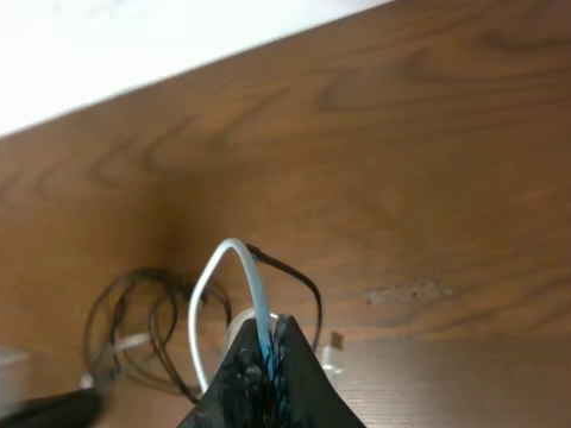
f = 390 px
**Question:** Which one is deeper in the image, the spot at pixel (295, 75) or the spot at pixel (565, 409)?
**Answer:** the spot at pixel (295, 75)

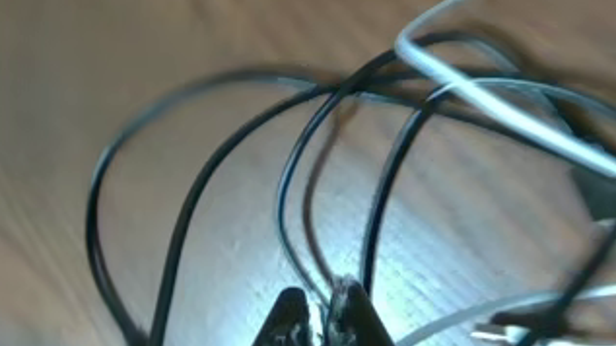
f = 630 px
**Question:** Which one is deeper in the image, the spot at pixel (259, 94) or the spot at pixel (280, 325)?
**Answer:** the spot at pixel (259, 94)

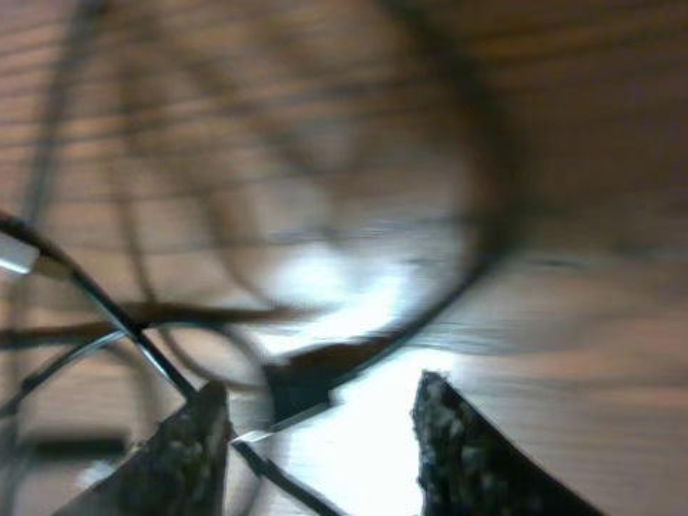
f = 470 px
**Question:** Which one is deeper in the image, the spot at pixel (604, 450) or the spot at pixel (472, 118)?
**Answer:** the spot at pixel (604, 450)

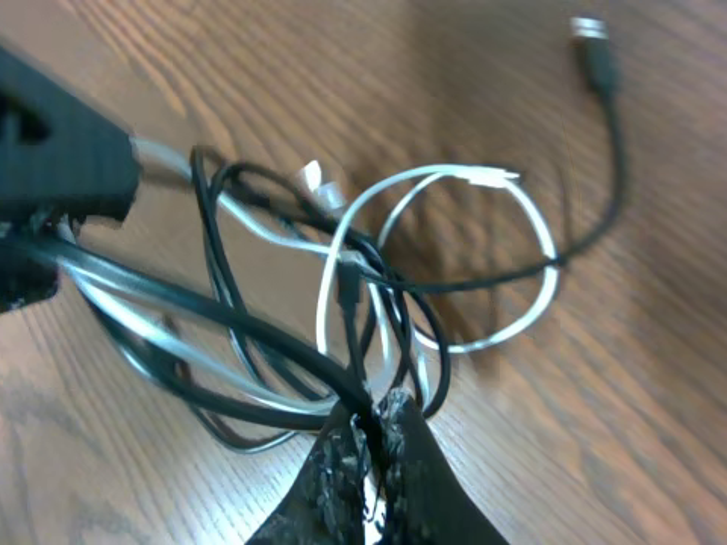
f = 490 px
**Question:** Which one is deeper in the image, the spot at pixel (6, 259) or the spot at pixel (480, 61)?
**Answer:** the spot at pixel (480, 61)

